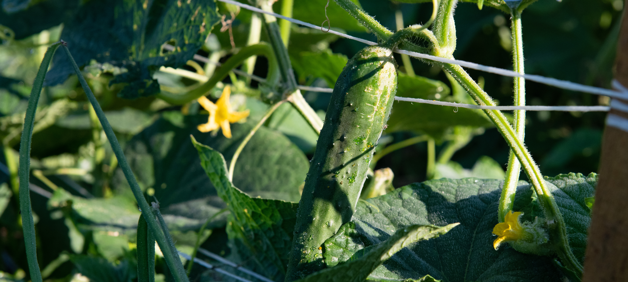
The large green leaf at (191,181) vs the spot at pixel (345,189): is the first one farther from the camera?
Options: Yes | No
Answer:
Yes
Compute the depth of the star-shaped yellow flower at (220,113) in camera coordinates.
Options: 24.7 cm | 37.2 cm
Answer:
37.2 cm
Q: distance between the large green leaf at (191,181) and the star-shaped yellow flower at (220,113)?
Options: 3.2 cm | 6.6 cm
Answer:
6.6 cm
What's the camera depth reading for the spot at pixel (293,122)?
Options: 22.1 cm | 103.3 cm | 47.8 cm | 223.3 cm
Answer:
47.8 cm
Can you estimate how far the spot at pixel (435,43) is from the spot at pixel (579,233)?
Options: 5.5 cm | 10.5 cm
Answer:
10.5 cm
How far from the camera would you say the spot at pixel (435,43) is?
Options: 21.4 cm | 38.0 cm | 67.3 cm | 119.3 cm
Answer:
21.4 cm
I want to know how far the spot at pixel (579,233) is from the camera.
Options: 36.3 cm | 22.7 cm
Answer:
22.7 cm
